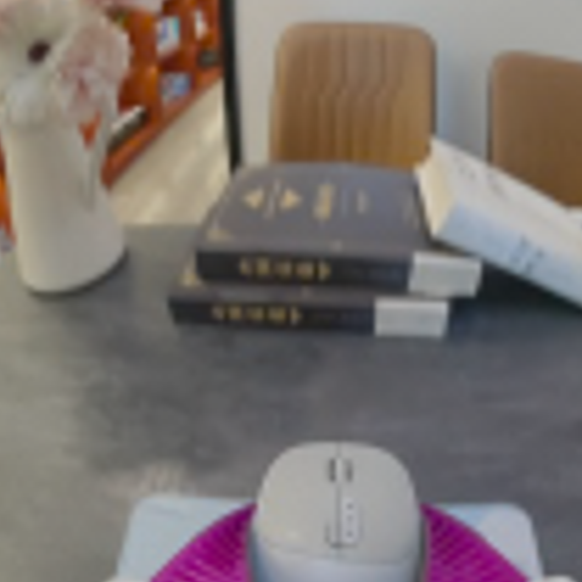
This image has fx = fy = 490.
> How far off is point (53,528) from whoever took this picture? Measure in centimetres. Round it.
Somewhere near 27 centimetres.
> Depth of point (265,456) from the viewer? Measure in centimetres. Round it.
The camera is 31 centimetres from point (265,456).
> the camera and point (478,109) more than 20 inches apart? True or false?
True.
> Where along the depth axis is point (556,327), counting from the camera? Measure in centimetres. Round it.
Estimated at 40 centimetres.
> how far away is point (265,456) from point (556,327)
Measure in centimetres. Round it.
That's roughly 28 centimetres.
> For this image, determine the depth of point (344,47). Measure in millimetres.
About 1112 millimetres.
